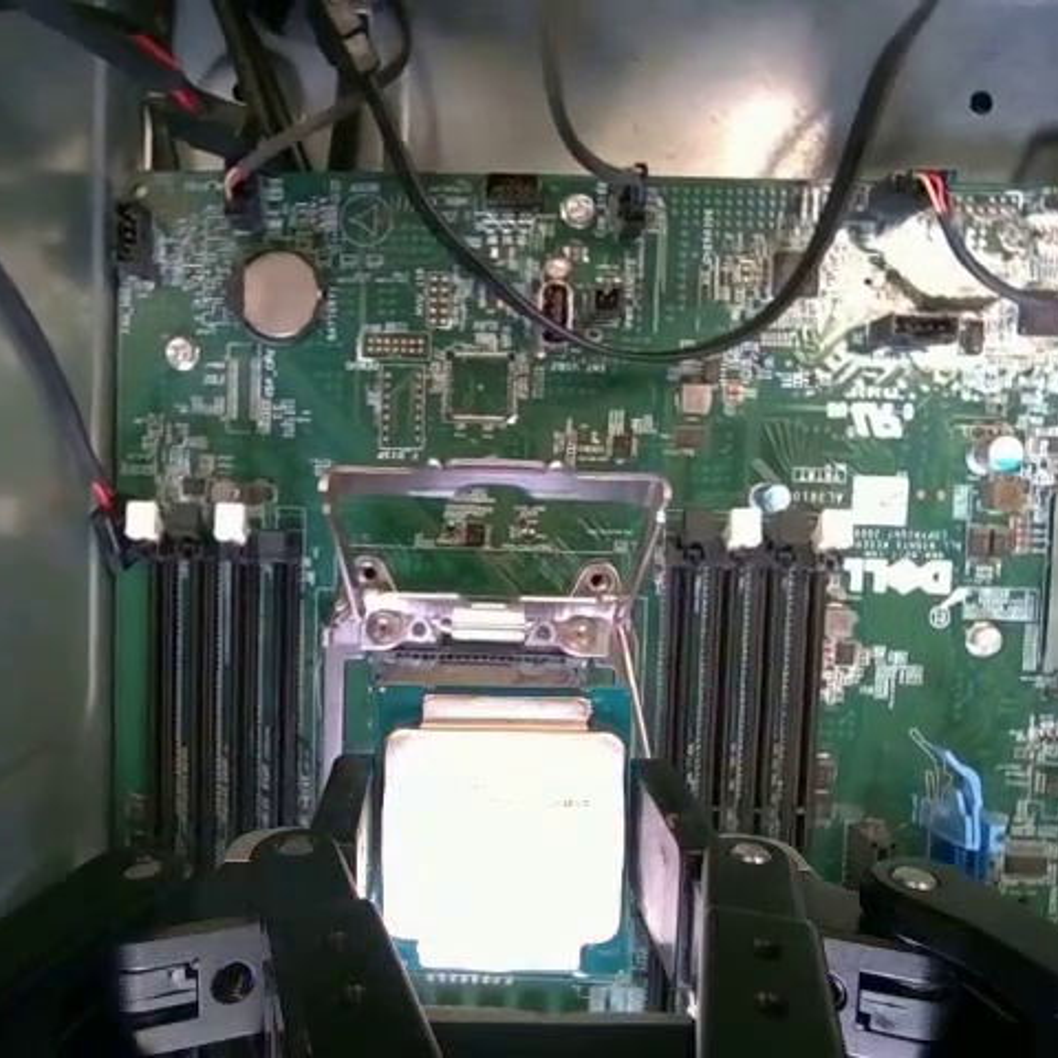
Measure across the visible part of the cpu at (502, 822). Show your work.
Physical span ≈ 4.4 cm
Edges: (502, 697), (502, 970)
Apparent span = 970 - 697 = 273 px
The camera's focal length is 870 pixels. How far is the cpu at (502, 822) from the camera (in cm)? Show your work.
Distance from the camera = focal length * physical span / apparent span = 870 * 4.4 / 273 = 14.0 cm
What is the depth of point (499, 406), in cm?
20.9
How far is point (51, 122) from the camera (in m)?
0.180
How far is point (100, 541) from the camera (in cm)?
20.5
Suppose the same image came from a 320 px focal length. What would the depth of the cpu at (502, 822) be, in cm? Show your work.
Distance from the camera = focal length * physical span / apparent span = 320 * 4.4 / 273 = 5.2 cm
